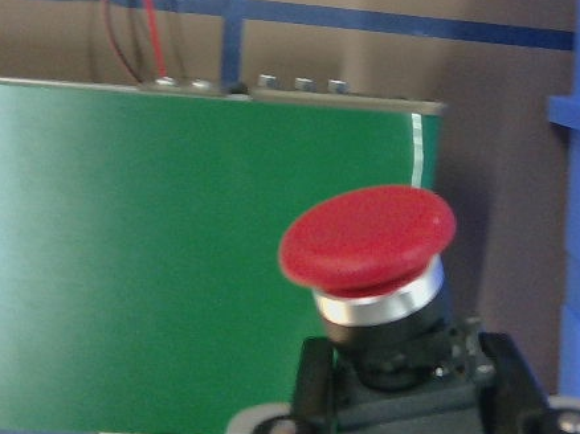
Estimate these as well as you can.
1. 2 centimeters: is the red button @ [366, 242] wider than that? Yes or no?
Yes
